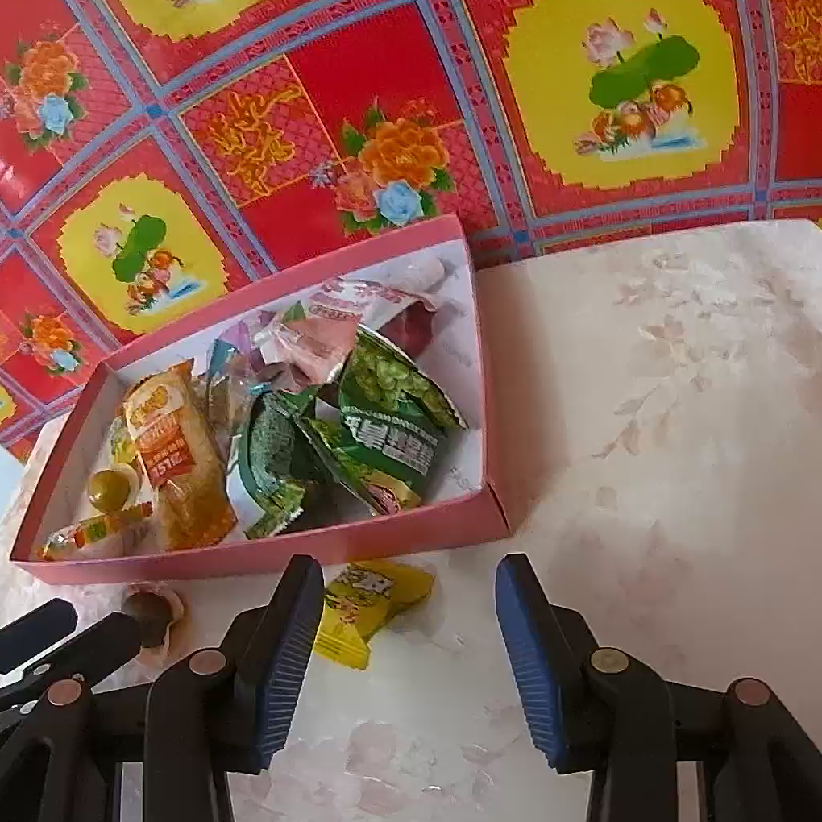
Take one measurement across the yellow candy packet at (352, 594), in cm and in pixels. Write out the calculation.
Real span ≈ 2.2 cm
Opposite edges: (333, 578), (386, 625)
Apparent span = √((386 - 333)² + (625 - 578)²) = 71 px
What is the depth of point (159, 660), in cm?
17.7
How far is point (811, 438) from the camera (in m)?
0.130
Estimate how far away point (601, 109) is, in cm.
18.3
